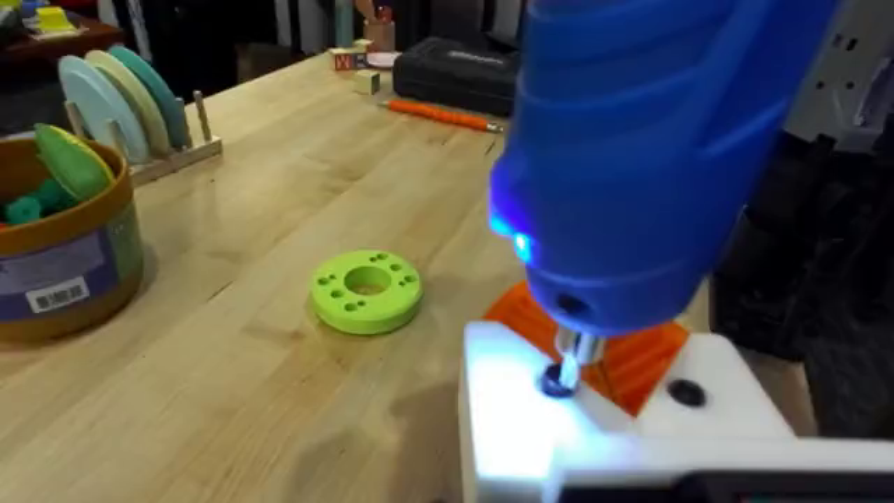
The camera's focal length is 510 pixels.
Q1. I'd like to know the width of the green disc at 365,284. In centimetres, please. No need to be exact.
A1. 9 cm

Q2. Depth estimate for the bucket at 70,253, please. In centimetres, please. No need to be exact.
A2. I'd say 33 cm.

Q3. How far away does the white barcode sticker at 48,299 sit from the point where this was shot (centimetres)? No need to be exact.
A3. That's 34 cm.

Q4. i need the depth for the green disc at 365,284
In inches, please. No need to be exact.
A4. Looks like 17 in.

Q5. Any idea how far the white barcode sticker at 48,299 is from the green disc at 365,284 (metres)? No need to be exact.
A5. The distance is about 0.22 m.

